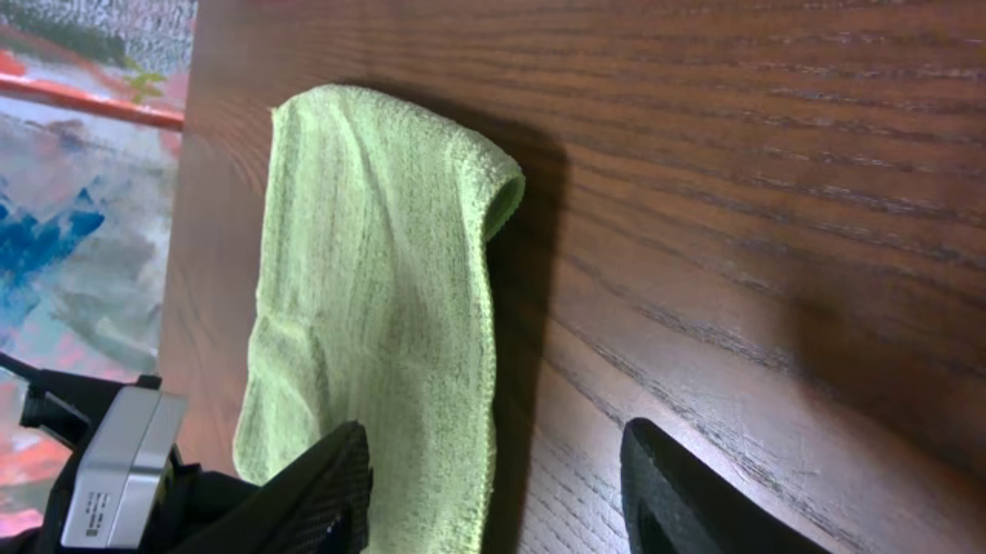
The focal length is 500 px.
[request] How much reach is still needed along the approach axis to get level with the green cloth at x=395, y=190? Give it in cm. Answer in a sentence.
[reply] Depth-wise, along the approach, the green cloth at x=395, y=190 lies in front of the fingers by 14.7 centimetres.
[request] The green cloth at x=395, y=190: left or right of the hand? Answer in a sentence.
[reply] In this image, the green cloth at x=395, y=190 sits on the gripper's left.
